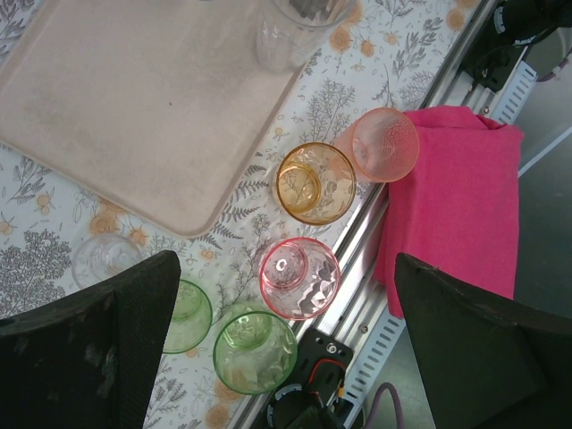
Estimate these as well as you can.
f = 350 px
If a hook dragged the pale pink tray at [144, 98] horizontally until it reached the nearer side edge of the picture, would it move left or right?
left
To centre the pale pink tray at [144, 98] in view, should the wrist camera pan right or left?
left
